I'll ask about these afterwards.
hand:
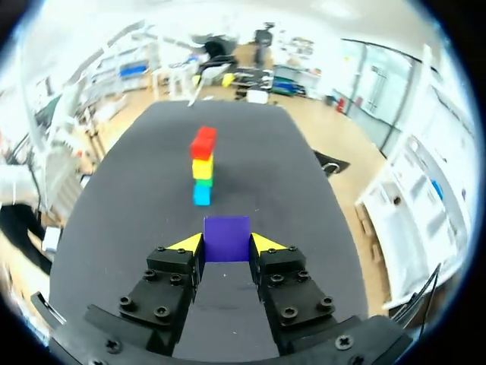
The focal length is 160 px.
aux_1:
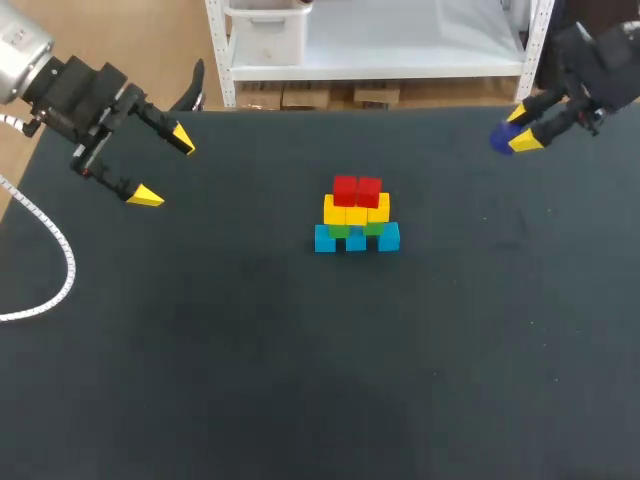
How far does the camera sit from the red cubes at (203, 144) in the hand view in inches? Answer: 10.3
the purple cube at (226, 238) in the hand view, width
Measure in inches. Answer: 1.3
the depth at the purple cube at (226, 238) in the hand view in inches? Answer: 4.4
